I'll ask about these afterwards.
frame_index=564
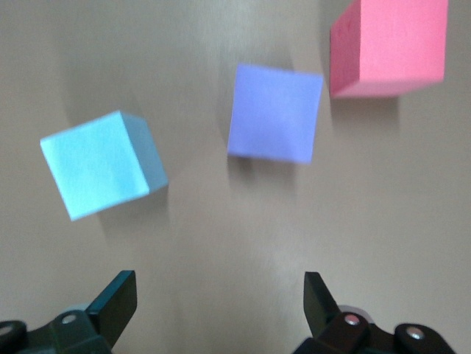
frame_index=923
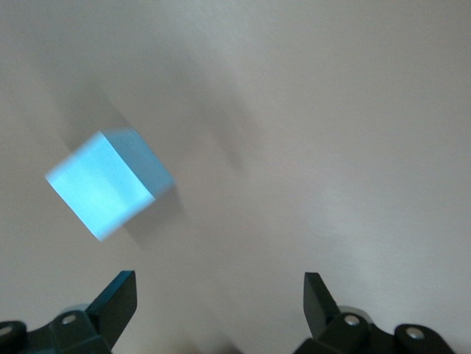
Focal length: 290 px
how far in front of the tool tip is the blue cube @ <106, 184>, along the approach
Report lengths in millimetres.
55 mm
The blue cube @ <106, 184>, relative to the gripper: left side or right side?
left
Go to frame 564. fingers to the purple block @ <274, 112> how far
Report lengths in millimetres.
119 mm
